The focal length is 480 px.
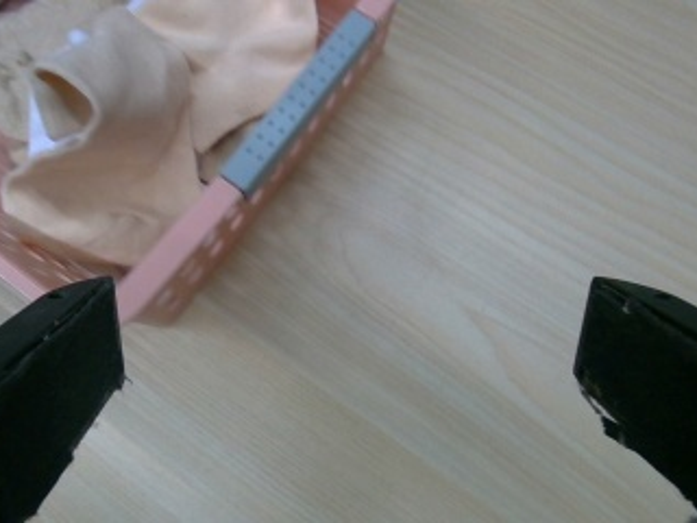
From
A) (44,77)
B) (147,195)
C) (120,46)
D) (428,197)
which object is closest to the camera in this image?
(44,77)

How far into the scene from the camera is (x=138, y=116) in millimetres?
164

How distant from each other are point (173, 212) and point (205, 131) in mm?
44

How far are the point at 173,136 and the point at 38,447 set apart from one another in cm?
16.6

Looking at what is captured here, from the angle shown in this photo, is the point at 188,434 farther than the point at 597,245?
No

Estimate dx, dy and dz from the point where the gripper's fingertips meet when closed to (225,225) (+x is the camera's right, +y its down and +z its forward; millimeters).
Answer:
(-50, -21, 80)

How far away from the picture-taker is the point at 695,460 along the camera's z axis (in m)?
0.071

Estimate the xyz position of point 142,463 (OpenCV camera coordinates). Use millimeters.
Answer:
(-91, 89, 202)

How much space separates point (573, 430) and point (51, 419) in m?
0.218

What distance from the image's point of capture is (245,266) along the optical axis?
0.226m

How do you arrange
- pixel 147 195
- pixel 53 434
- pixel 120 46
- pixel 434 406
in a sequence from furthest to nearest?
pixel 434 406 > pixel 147 195 > pixel 120 46 > pixel 53 434

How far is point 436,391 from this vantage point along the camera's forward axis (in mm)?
220

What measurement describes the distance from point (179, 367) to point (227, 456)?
4.5cm

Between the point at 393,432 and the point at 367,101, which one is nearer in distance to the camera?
the point at 393,432

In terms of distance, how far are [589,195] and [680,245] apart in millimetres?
49

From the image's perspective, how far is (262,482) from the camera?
0.669ft

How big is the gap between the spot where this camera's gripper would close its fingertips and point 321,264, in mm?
117

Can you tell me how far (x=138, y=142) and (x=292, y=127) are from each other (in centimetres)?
6.4

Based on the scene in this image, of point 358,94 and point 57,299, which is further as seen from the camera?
point 358,94

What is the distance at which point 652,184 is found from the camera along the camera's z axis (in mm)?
254

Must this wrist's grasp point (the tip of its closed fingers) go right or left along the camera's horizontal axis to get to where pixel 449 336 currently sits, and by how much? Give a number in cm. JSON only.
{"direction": "right", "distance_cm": 4.8}

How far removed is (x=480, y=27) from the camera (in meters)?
0.271

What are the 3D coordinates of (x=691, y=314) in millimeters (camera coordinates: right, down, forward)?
(51, 8, 75)

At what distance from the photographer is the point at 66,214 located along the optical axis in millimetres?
174

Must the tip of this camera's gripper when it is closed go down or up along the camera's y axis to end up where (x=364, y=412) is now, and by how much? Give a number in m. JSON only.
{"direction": "down", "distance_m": 0.062}

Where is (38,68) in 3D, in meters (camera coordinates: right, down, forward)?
(-0.091, -0.057, 0.131)

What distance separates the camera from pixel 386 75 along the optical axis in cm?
25.8
